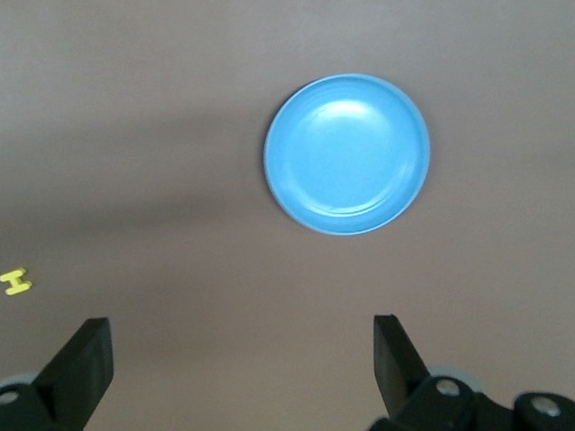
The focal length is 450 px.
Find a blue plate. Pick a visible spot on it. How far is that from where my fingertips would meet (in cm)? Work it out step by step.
Where the fingertips would meet: pixel (243, 323), depth ≈ 16.4 cm
Blue plate: pixel (346, 156), depth ≈ 55.9 cm
Forward = object depth − fingertip depth = 55.9 − 16.4 = 39.5 cm
Right of the fingertips ≈ 10.2 cm
Down from the fingertips ≈ -6.6 cm
Total distance = √(forward² + right² + down²) = √(39.5² + 10.2² + (-6.6)²) = 41.3 cm
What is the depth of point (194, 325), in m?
0.609
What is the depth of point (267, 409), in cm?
63.6
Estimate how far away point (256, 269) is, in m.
0.592
